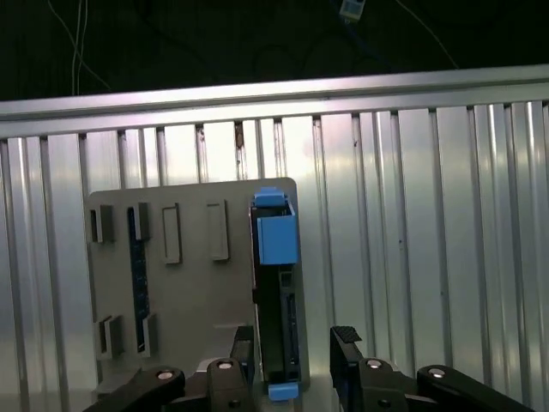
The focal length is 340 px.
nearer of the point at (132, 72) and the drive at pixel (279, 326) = drive at pixel (279, 326)
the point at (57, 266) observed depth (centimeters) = 35
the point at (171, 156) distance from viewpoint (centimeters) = 35
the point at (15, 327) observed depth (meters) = 0.35
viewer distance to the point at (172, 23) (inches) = 47
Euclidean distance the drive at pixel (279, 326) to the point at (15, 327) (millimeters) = 314
